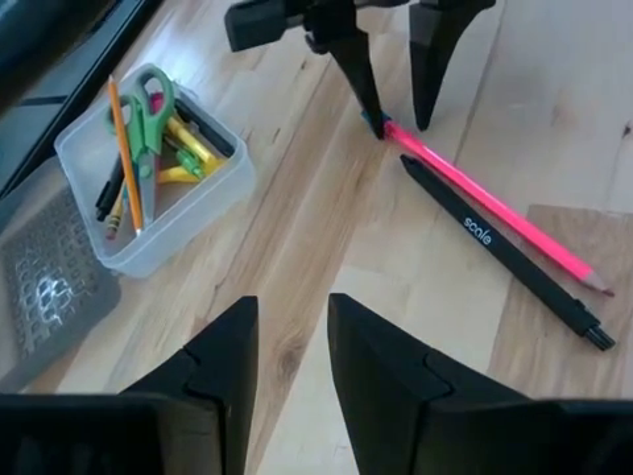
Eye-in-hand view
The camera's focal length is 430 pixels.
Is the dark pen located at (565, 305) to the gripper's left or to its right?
Right.
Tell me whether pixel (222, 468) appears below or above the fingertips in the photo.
Below.
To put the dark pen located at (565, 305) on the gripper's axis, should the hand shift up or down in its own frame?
Down.
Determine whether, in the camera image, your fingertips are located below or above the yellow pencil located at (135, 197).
Below.
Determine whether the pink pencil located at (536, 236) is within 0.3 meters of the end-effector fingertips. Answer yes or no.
Yes.
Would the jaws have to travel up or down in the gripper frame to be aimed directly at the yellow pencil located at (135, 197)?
Down.
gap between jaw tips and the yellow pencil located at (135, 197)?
Approx. 0.259 meters.
